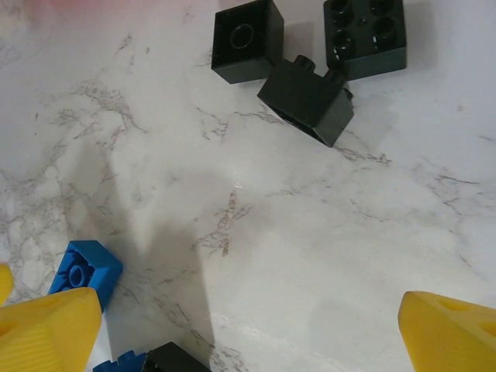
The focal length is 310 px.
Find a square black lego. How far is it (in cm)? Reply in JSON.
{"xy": [249, 32], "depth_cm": 15.0}
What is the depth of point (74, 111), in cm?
24.6
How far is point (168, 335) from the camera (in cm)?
17.6
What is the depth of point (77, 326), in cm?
8.3
